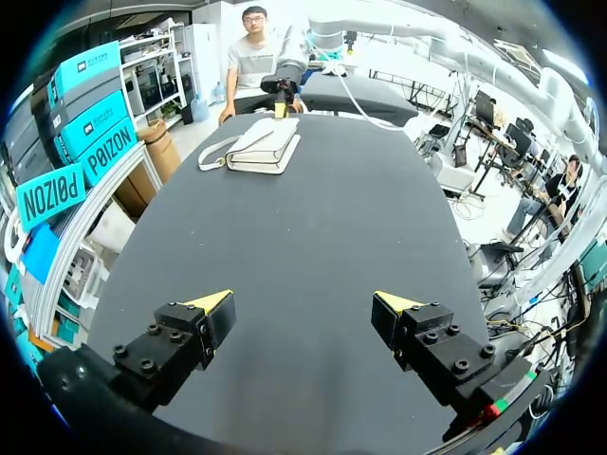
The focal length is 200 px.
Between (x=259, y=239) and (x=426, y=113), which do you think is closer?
(x=259, y=239)

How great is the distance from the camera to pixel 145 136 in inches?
27.33

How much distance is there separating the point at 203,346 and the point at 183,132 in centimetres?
357.1

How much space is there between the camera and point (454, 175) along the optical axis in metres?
1.450

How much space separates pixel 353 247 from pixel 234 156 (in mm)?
322

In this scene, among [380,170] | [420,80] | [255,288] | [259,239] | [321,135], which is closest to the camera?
[255,288]

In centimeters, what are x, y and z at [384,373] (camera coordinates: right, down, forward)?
(10.3, 18.7, 18.7)

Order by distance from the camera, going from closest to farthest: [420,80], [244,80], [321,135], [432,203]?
[432,203] → [321,135] → [244,80] → [420,80]

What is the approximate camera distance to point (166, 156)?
0.842m

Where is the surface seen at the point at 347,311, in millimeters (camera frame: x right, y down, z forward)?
(59, 114, 246)

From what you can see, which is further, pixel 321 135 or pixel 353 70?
pixel 353 70

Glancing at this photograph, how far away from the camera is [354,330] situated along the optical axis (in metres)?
0.229

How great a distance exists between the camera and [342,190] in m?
0.402

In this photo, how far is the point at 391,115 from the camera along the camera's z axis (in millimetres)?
971

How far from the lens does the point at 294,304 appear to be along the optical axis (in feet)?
0.827

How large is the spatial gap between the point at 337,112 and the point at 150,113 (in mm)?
3226

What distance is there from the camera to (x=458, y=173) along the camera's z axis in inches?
56.10

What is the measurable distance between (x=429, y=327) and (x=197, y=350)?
0.311ft

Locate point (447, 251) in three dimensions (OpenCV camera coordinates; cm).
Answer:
(26.9, 4.8, 30.3)

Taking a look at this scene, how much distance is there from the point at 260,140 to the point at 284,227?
0.231 m

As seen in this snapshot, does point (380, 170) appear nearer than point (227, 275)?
No

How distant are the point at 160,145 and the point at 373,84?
1698 mm

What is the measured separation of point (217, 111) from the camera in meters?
3.181
